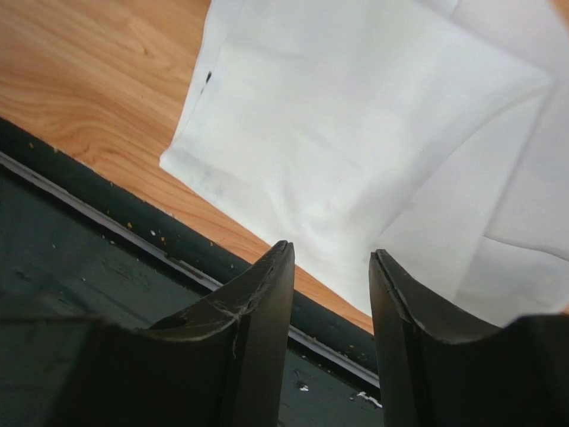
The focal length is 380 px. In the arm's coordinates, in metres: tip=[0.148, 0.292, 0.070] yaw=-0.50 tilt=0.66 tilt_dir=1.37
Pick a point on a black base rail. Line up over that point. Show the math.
Black base rail: at (47, 267)
Where the gripper would land: (355, 218)
Error right in the picture: about -0.214 m
Error up in the picture: about -0.046 m
Picture right, in the arm's axes = (cos(yaw), sin(yaw)) = (cos(-0.50), sin(-0.50)) = (0.878, -0.479)
Picture up, in the arm's axes = (-sin(yaw), cos(yaw)) = (0.479, 0.878)
Move = error right * picture right + error up * picture up = -0.214 * (0.878, -0.479) + (-0.046) * (0.479, 0.878) = (-0.210, 0.062) m
Goal = tip + move = (0.148, 0.292) + (-0.210, 0.062) = (-0.062, 0.354) m
Distance to move = sqrt((-0.210)^2 + 0.062^2) = 0.219 m
Lined up before moving (within 0.02 m)? 0.219 >= 0.02, so no
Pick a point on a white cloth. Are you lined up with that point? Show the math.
White cloth: at (358, 133)
Where the gripper would land: (355, 218)
Error right in the picture: about 0.002 m
Error up in the picture: about 0.043 m
Picture right, in the arm's axes = (cos(yaw), sin(yaw)) = (cos(-0.50), sin(-0.50)) = (0.878, -0.479)
Picture up, in the arm's axes = (-sin(yaw), cos(yaw)) = (0.479, 0.878)
Move = error right * picture right + error up * picture up = 0.002 * (0.878, -0.479) + 0.043 * (0.479, 0.878) = (0.022, 0.037) m
Goal = tip + move = (0.148, 0.292) + (0.022, 0.037) = (0.170, 0.329) m
Distance to move = sqrt(0.022^2 + 0.037^2) = 0.043 m
Lined up (within 0.02 m)? 0.043 >= 0.02, so no
